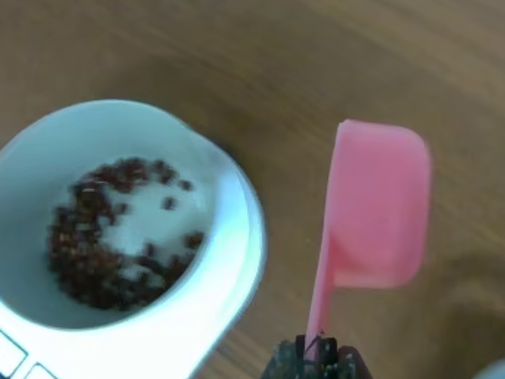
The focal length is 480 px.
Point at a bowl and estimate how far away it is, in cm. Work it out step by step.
Pixel: (96, 133)
Endpoints: (69, 108), (143, 313)
Size in the image = √((143 - 69)² + (313 - 108)²) = 218 px
Actual size ≈ 11.7 cm
Distance from the camera = focal length × actual size / size in the image = 480 × 11.7 / 218 = 25.8 cm
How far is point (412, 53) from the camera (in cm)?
37.4
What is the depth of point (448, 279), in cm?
31.4
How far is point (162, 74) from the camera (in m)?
0.362
